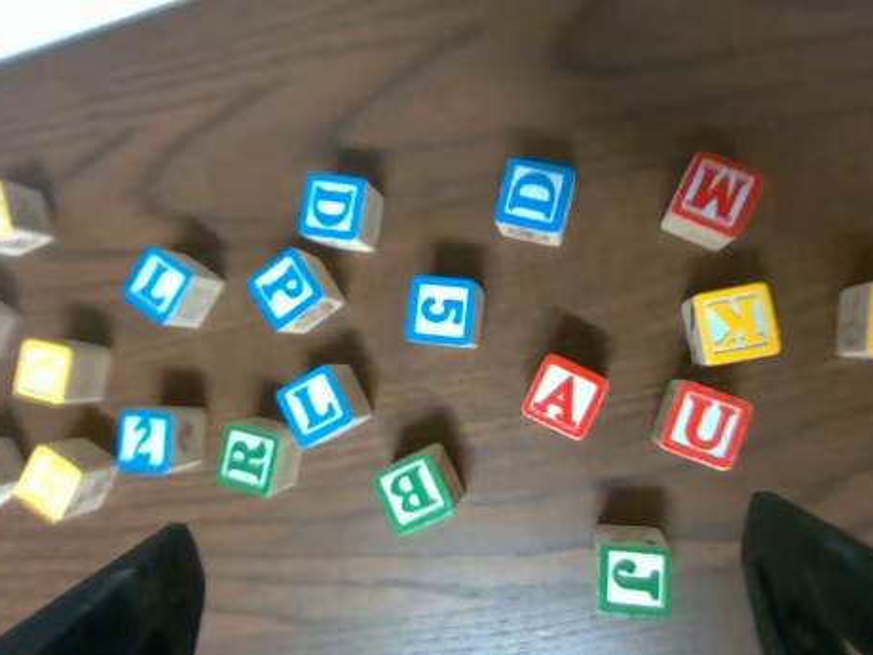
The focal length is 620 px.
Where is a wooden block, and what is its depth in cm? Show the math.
Pixel: (714, 200)
Opposite edges: (695, 243), (730, 161)
Span in the image = √((730 - 695)² + (243 - 161)²) = 89 px
Real span ≈ 3.8 cm
Distance = focal length · real span / span in the image = 620 · 3.8 / 89 = 26.5 cm
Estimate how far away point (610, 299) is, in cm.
29.7
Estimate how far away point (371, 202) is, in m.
0.299
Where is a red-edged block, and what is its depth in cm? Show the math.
Pixel: (566, 392)
Opposite edges: (534, 381), (595, 411)
Span in the image = √((595 - 534)² + (411 - 381)²) = 68 px
Real span ≈ 2.9 cm
Distance = focal length · real span / span in the image = 620 · 2.9 / 68 = 26.4 cm
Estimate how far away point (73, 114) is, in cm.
35.8
